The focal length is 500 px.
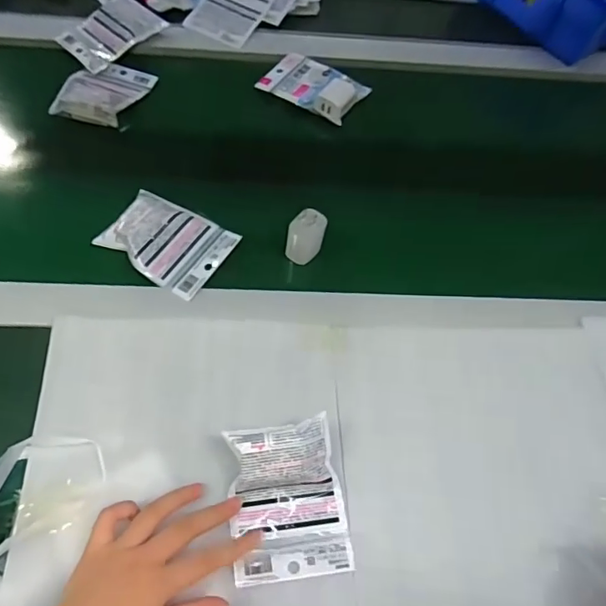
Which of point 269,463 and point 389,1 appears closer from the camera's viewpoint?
point 269,463

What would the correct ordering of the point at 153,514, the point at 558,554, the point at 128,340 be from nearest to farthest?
the point at 153,514 → the point at 558,554 → the point at 128,340

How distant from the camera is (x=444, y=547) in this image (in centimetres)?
40.7

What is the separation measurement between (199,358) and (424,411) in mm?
222

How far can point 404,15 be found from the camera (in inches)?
34.35

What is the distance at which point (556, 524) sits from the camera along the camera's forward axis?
16.94 inches

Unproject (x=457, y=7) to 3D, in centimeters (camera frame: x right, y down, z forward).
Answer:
(24.7, -47.8, 87.8)

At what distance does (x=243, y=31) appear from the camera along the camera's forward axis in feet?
2.48

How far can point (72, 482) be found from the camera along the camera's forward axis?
0.40 metres

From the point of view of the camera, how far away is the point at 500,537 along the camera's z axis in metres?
0.42

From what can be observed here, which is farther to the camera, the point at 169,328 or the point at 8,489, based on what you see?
the point at 169,328

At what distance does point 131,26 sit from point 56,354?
495 mm

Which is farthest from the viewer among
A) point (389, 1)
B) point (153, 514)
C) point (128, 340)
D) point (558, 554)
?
point (389, 1)

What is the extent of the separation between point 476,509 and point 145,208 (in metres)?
0.45

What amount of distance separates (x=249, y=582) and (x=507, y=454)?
256 mm

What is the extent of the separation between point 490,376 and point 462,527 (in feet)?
0.51

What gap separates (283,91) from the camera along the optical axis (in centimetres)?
69.9

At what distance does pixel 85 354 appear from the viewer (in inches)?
18.26

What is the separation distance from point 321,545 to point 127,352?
25.4 cm

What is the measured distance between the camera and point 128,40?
695 millimetres

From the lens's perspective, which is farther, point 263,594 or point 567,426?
point 567,426

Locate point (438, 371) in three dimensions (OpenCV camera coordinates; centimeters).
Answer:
(13.3, 7.1, 50.3)

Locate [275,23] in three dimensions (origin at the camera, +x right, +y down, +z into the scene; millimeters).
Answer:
(-45, -404, 767)
